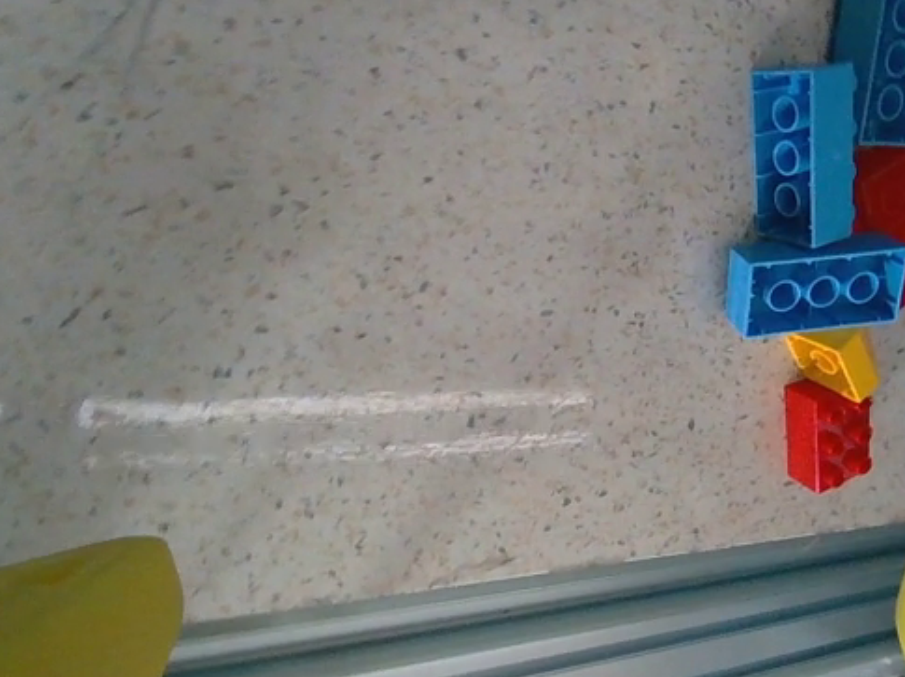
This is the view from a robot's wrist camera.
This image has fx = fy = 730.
(1) Is the breadth of the red lego at (827,424) smaller than 20 mm?
Solution: no
(2) From the camera, how far is the red lego at (827,424)? Roughly is fine.
Solution: about 314 mm
(3) Depth reading at the blue brick at (889,10)? Roughly is fine.
Solution: about 265 mm
